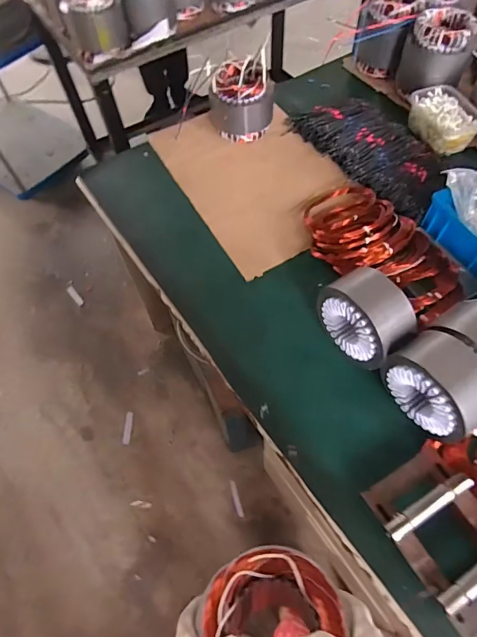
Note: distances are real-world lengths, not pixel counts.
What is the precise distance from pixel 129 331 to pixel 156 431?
17.54 inches

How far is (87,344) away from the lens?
1687mm

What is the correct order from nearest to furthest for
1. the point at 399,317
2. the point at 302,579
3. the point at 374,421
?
1. the point at 302,579
2. the point at 399,317
3. the point at 374,421

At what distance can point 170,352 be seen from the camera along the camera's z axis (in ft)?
5.37

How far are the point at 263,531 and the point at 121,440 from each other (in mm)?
576

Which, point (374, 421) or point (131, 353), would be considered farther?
point (131, 353)

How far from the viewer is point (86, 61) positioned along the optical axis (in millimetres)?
1152

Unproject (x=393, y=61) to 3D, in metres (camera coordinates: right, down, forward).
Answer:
(0.425, -0.704, 1.125)

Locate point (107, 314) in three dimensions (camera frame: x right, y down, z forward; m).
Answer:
(-0.562, -0.019, 1.762)

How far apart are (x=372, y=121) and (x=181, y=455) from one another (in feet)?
3.84

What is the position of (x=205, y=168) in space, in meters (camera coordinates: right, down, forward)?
(-0.081, -0.364, 1.000)

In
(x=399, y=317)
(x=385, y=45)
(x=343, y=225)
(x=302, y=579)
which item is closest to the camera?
(x=302, y=579)

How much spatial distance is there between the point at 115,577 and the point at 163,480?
0.31 metres

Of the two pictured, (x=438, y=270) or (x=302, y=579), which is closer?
(x=302, y=579)

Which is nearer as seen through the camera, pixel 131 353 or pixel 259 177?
pixel 259 177

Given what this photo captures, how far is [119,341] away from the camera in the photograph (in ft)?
5.52

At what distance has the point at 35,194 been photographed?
2.02 meters

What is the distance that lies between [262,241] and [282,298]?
0.14 m

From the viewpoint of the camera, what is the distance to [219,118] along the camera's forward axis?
0.98m

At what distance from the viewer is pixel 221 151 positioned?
1.03m

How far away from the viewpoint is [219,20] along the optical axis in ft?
4.21

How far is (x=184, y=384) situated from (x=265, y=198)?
2.769 feet

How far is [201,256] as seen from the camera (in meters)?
0.84
